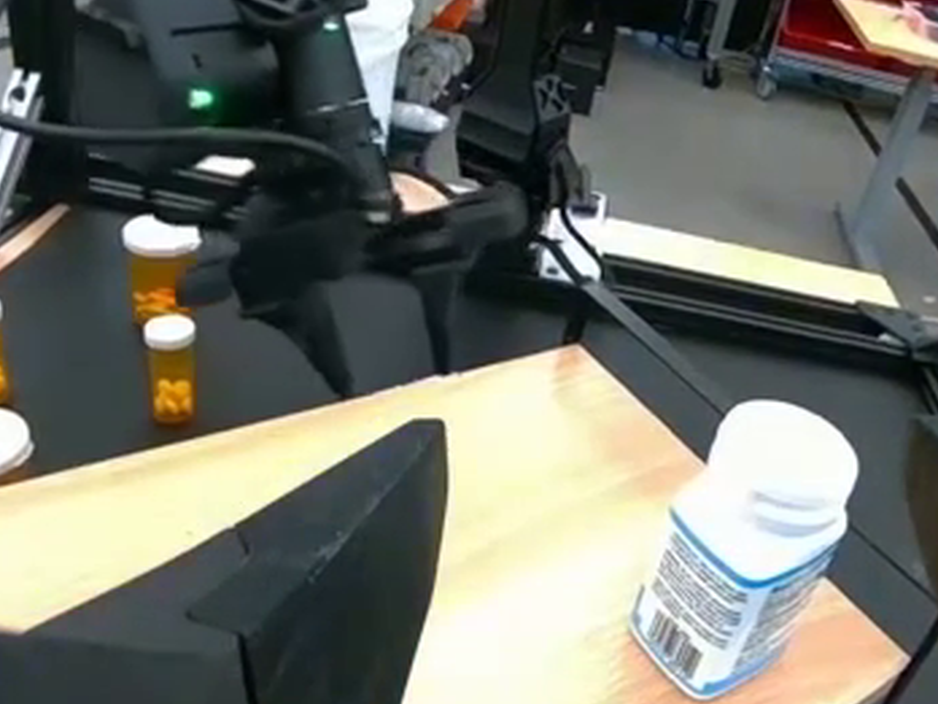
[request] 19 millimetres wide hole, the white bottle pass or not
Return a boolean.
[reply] false
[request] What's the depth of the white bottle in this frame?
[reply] 233 millimetres
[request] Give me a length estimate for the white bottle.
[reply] 89 millimetres
